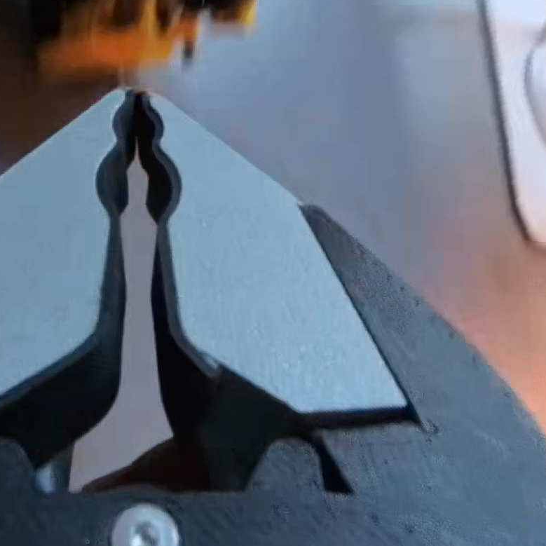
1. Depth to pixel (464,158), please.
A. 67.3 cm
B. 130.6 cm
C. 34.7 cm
C
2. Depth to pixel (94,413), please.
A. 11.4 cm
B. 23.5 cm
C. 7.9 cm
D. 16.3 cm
C
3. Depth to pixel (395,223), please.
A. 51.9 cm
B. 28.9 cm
B
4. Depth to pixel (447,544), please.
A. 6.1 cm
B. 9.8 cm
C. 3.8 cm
A
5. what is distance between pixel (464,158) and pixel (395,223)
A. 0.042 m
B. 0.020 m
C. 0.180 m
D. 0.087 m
D
